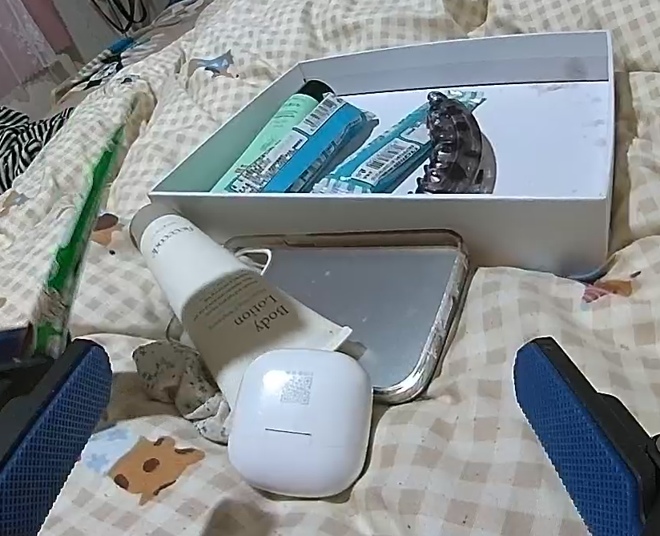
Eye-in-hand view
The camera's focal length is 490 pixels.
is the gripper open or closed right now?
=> it's open, with its two blue-padded jaws spread wide apart.
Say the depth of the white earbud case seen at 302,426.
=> approximately 14.5 centimeters
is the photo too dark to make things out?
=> no, it's lit well enough
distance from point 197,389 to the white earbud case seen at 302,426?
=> approximately 6.0 centimeters
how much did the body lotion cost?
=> can't tell from the photo
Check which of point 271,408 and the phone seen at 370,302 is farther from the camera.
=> the phone seen at 370,302
